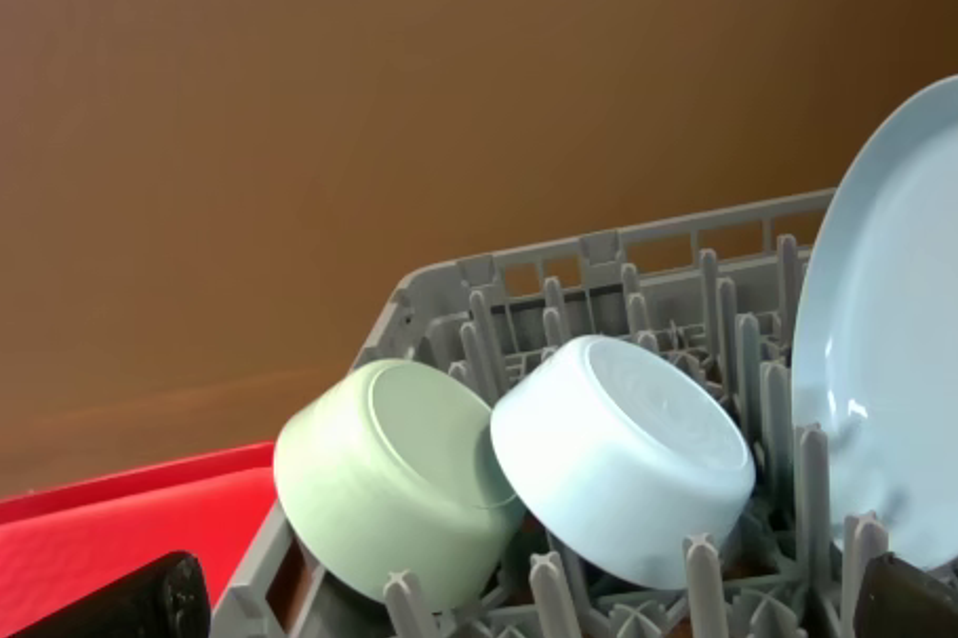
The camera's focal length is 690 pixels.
- Were the photo reflected across its vertical midline, where would the blue bowl at pixel x=634, y=455 end up, left or right?
- Left
- Mirror this picture across its horizontal midline: is the blue bowl at pixel x=634, y=455 now right or left of centre?
- Right
